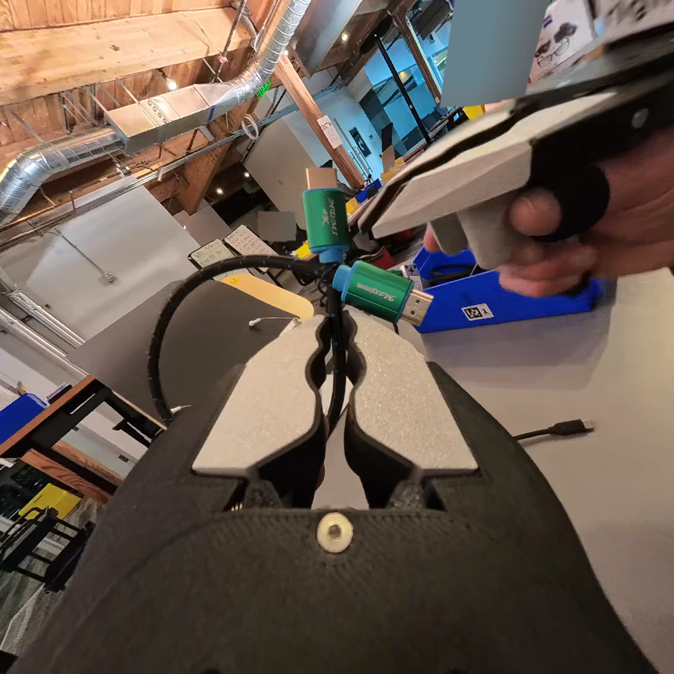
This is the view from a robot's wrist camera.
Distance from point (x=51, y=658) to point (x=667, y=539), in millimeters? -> Around 318 millimeters.
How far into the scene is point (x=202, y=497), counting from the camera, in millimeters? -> Around 58 millimeters.
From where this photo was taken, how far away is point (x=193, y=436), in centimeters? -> Around 7.0 centimeters.
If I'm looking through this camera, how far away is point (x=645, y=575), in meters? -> Around 0.186 meters.
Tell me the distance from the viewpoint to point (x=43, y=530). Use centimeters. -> Around 161.2 centimeters.
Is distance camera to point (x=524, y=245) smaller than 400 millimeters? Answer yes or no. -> Yes.
